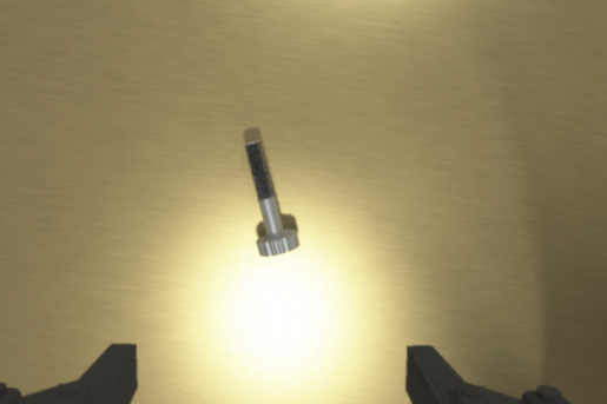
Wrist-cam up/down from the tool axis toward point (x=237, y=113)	up
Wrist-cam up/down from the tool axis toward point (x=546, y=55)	up
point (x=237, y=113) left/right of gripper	left
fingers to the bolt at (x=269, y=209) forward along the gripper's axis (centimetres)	24.2
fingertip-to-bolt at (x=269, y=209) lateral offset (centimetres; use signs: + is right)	-0.2
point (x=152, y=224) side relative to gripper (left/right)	left
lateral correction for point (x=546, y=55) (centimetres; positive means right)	+18.3
